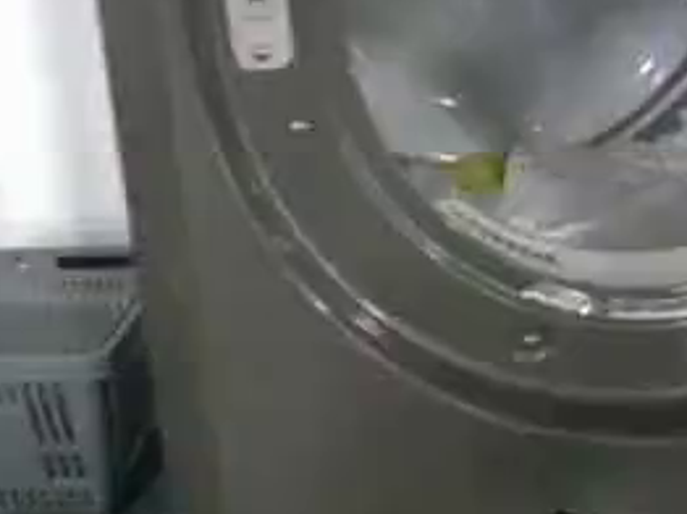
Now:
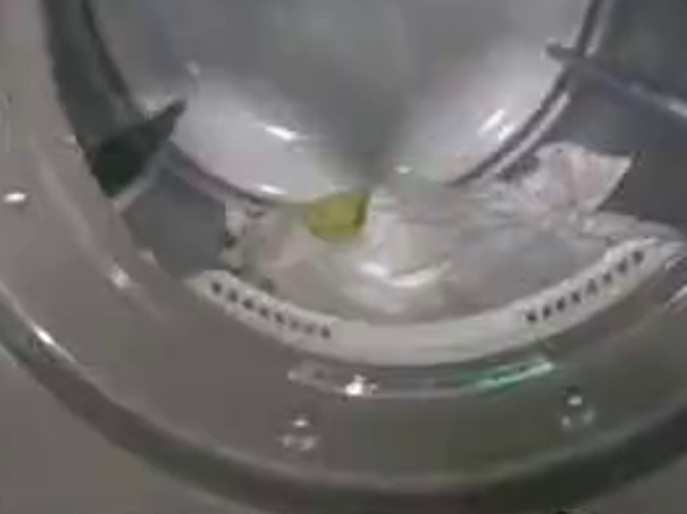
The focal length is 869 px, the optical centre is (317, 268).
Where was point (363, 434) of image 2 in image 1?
[590, 349]
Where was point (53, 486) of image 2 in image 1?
[309, 388]
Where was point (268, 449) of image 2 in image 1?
[503, 361]
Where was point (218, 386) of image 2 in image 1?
[462, 301]
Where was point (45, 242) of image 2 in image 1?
[324, 165]
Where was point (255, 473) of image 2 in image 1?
[490, 381]
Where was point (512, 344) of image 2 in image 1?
out of view
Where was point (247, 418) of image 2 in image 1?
[486, 331]
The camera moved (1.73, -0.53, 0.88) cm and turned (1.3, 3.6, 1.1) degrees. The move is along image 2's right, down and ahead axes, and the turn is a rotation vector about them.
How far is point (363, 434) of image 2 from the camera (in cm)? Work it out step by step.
In image 1: (590, 349)
Lens distortion: small
With the camera's turn undone = (590, 349) rotated by (-1.3, -3.6, -1.1) degrees = (533, 363)
Shift in x = 533 − 363 = 170 px
Pixels from centre = 533 − 317 = 216 px
Depth = (focal length × move right − pixels from centre × move ahead) ÷ shift = (869 × 1.73 − 216 × 0.88) ÷ 170 = (1503.37 − 190.08) ÷ 170 = 1313.29 ÷ 170 = 7.7 cm
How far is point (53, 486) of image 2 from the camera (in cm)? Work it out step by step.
In image 1: (309, 388)
Lens distortion: small
With the camera's turn undone = (309, 388) rotated by (-1.3, -3.6, -1.1) degrees = (257, 409)
Shift in x = 257 − 53 = 204 px
Pixels from centre = 257 − 317 = -60 px
Depth = (focal length × move right − pixels from centre × move ahead) ÷ shift = (869 × 1.73 − (-60) × 0.88) ÷ 204 = (1503.37 − (-52.8)) ÷ 204 = 1556.17 ÷ 204 = 7.6 cm
